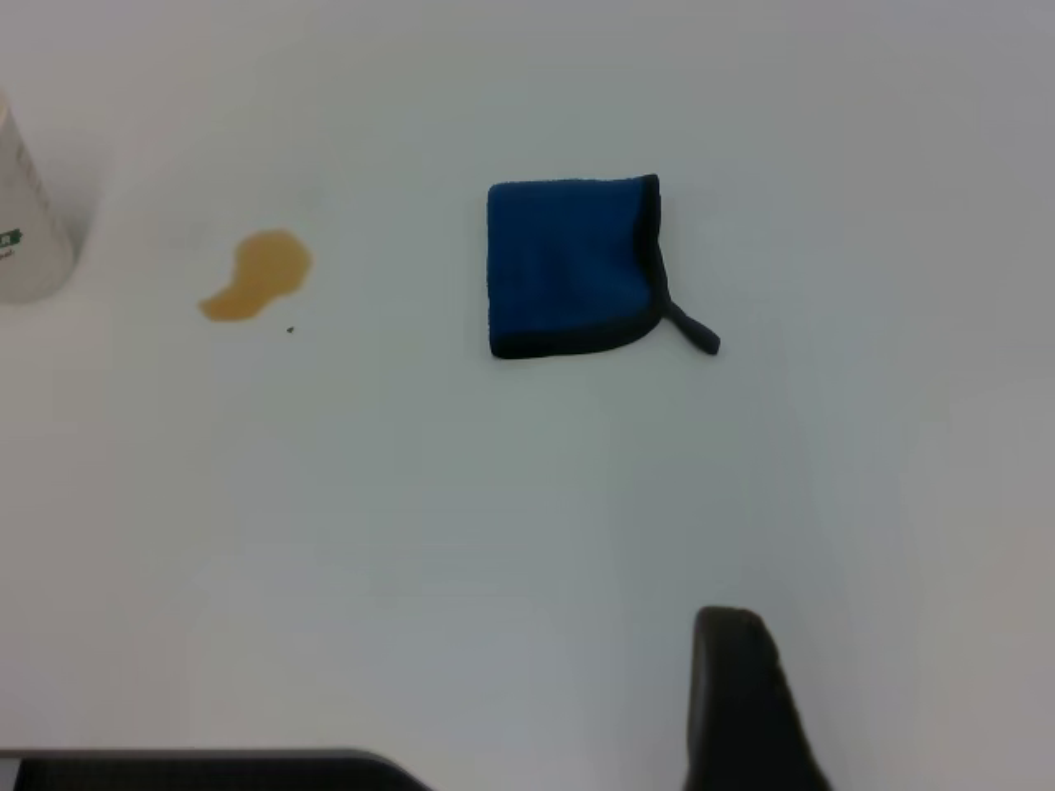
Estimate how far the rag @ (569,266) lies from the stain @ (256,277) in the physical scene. 19.3 centimetres.
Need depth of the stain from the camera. 61.8 centimetres.
